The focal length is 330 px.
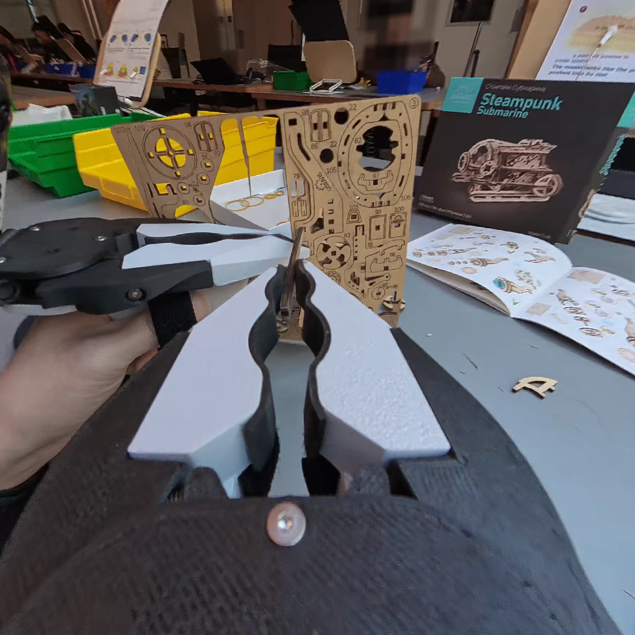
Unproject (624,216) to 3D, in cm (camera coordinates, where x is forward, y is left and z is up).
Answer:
(49.2, -42.9, 14.7)

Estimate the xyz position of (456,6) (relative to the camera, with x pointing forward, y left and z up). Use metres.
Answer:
(3.518, -1.512, 3.448)

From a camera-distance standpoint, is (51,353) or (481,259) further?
(481,259)

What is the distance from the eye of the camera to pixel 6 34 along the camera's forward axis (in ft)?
11.798

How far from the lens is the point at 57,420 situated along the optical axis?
152mm

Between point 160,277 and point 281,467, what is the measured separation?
13.9 cm

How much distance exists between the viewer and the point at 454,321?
1.057 feet

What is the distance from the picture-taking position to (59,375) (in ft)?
0.481

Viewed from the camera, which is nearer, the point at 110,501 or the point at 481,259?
the point at 110,501

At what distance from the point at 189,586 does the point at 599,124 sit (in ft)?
1.681

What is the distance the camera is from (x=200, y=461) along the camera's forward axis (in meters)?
0.064

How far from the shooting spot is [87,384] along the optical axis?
0.493 feet

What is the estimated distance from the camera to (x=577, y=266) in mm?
401

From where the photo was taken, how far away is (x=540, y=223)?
1.383ft

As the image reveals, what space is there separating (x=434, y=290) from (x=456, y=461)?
31.5 cm

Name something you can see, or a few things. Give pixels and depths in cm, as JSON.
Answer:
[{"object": "dark kit box", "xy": [515, 165], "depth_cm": 41.7}, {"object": "sheet", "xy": [366, 199], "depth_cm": 18.5}, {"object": "open instruction booklet", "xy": [536, 292], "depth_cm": 35.3}, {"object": "green bin", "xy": [39, 157], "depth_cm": 50.9}]

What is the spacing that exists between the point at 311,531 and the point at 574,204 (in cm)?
48.3

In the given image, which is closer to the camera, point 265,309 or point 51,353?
point 265,309
